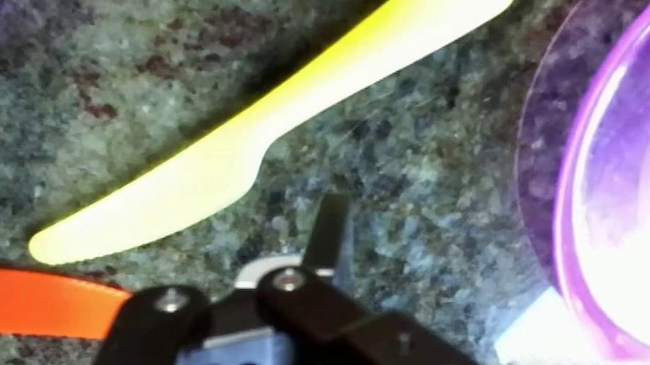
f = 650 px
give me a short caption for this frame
Yellow plastic knife on a speckled stone counter

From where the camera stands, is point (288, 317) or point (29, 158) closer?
point (288, 317)

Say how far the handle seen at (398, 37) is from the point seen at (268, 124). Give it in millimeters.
47

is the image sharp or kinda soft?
Soft, with some blown-out highlights

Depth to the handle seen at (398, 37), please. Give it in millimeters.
189

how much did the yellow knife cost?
Can't tell the price of the knife from a photo.

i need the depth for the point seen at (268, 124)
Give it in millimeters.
201

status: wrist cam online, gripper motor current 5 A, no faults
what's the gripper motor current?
5 A

